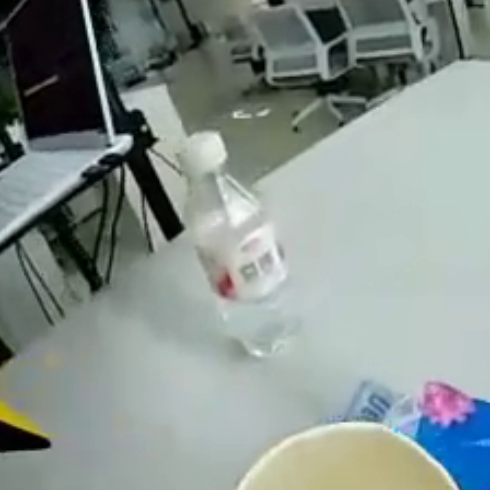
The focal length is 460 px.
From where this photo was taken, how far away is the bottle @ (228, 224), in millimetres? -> 292 millimetres
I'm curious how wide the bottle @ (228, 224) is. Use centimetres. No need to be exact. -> 5 centimetres
